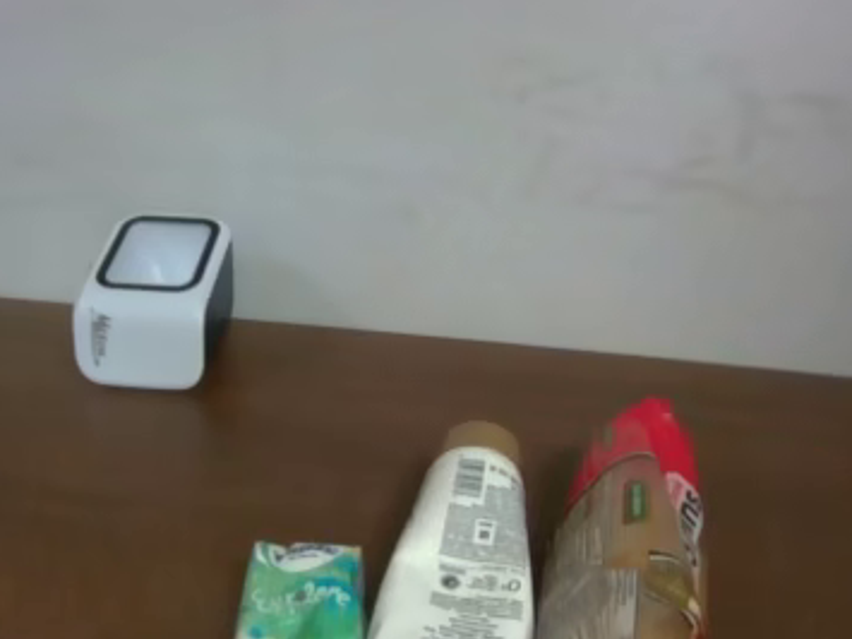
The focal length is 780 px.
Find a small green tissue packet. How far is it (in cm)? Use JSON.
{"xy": [301, 611], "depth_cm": 30.9}
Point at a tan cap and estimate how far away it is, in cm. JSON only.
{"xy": [476, 433], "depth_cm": 39.6}
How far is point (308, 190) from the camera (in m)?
0.59
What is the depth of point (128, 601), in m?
0.36
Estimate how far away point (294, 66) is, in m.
0.55
